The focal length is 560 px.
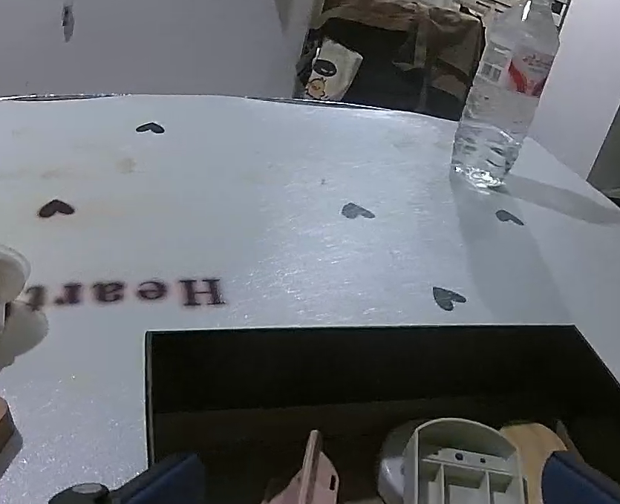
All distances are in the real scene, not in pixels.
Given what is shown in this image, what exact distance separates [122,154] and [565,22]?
1911 millimetres

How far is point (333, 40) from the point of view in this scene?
1.278 meters

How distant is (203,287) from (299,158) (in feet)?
0.716

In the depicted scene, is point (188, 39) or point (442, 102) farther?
point (442, 102)

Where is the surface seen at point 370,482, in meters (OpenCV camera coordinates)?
(0.025, 0.100, 0.226)

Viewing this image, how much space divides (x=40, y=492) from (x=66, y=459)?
0.020 m

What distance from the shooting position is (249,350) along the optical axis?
8.05 inches

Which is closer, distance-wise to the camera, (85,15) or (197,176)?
(197,176)

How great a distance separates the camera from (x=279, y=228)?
0.398 meters

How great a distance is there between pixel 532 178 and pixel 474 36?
2.736 feet

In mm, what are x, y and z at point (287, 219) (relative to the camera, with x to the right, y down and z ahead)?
(-17, -24, 414)

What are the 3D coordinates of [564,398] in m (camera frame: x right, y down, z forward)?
(0.122, 0.068, 0.240)

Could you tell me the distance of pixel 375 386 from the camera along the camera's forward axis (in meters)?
0.234

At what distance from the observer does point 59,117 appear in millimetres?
510

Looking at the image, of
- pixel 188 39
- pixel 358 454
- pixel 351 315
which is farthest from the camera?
pixel 188 39

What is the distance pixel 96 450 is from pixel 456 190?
412 millimetres

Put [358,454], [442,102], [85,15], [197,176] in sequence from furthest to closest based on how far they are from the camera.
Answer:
[442,102]
[85,15]
[197,176]
[358,454]

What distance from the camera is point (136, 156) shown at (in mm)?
459

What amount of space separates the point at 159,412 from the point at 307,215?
239 mm

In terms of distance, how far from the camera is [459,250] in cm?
42.4

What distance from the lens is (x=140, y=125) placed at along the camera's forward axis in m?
0.518

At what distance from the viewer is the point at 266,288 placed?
0.338 m

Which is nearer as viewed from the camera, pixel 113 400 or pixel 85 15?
pixel 113 400
